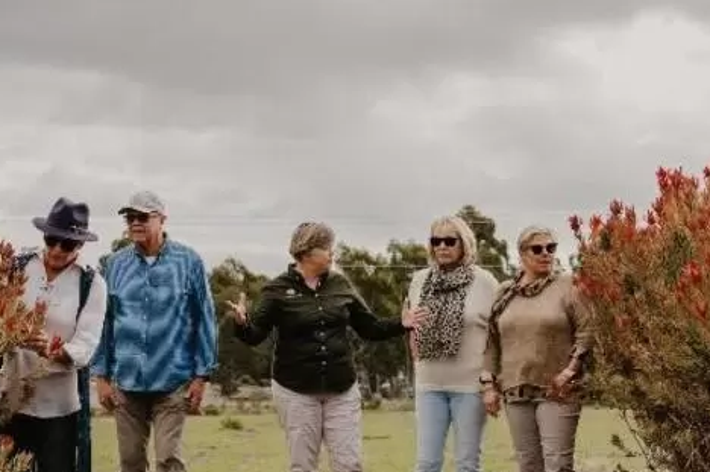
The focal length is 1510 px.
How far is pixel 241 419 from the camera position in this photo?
1460 inches

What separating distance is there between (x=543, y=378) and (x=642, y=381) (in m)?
0.70

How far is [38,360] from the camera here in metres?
8.19

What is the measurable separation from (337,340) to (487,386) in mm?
1098

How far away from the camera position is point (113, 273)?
32.6 feet

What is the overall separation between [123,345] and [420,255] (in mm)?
57457

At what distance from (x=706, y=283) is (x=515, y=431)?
209 centimetres

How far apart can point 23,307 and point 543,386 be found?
345 centimetres

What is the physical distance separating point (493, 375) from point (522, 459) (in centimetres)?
59

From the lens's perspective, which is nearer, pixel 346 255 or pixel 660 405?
pixel 660 405

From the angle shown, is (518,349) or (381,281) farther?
(381,281)

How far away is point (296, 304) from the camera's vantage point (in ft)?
33.9

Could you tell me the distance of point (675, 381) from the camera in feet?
29.9

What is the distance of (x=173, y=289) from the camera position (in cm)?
976

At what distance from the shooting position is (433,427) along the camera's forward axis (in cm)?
1029

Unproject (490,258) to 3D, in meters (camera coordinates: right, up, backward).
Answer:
(5.50, -0.93, -61.78)

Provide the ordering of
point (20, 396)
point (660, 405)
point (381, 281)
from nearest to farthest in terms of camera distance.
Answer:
point (20, 396) < point (660, 405) < point (381, 281)

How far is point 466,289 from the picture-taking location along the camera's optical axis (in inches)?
403

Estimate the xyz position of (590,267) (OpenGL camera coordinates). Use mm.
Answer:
(1591, -216, -10324)

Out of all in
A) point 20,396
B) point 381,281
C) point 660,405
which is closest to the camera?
point 20,396

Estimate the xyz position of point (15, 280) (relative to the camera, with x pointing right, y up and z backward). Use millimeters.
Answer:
(-1927, -251, -8476)

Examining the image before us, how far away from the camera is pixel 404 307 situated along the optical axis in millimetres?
10843

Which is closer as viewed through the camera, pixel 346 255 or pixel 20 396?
pixel 20 396
